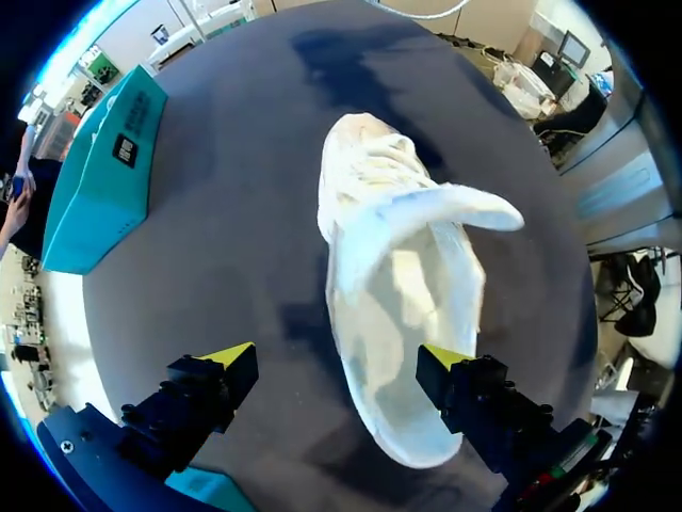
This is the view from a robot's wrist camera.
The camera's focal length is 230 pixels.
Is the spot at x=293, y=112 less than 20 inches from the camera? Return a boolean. true
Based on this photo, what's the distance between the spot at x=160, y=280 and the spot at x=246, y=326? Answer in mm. 151 millimetres
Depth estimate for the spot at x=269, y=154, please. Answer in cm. 24.5 centimetres
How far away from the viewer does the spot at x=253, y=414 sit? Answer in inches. 7.9 inches
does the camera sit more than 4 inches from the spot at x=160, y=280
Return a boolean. true
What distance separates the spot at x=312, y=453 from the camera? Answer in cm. 18.8 centimetres
